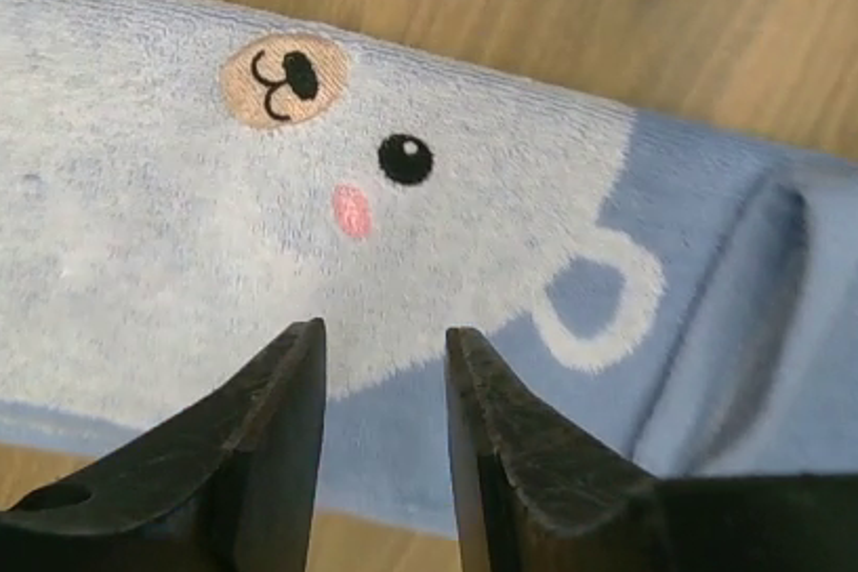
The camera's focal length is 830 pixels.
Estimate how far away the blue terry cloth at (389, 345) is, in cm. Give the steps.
True size ≈ 12.5 cm
Edge pixels: (358, 513), (444, 60)
Size in the image = sqrt((444 - 358)^2 + (513 - 60)^2) = 461 px
Depth = focal length * true size / size in the image = 830 * 12.5 / 461 = 22.5 cm
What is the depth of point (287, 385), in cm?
11.0
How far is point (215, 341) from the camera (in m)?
0.221
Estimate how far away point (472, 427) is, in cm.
9.6
